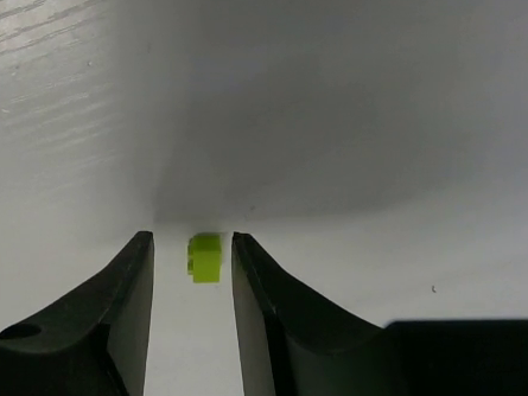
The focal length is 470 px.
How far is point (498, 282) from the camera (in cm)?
18.7
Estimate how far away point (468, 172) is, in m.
0.15
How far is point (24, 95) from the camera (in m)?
0.13
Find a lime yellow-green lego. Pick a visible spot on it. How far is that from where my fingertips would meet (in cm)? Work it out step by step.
Where the fingertips would meet: at (190, 240), depth ≈ 14.9 cm
Lime yellow-green lego: at (205, 250), depth ≈ 16.3 cm
Forward = object depth − fingertip depth = 16.3 − 14.9 = 1.4 cm
Right of the fingertips ≈ 0.5 cm
Down from the fingertips ≈ 0.6 cm
Total distance = √(forward² + right² + down²) = √(1.4² + 0.5² + 0.6²) = 1.6 cm
